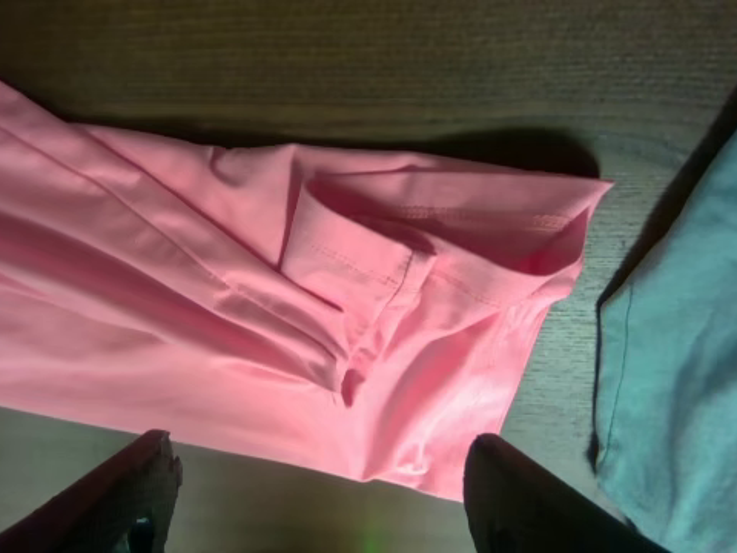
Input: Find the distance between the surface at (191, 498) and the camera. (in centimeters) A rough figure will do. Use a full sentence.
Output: The surface at (191, 498) is at a depth of 33 centimeters.
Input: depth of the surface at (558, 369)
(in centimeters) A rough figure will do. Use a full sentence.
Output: The estimated depth of the surface at (558, 369) from the camera is 26 centimeters.
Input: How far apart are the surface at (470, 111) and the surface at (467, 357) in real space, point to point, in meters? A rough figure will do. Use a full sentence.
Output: Measured in 3D, the distance from the surface at (470, 111) to the surface at (467, 357) is 0.11 meters.
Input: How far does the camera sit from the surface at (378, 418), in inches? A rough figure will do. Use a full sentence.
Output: Relative to the camera, the surface at (378, 418) sits at a depth of 11 inches.
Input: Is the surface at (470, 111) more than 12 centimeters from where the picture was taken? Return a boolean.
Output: True
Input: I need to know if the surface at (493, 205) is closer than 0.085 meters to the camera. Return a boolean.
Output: False
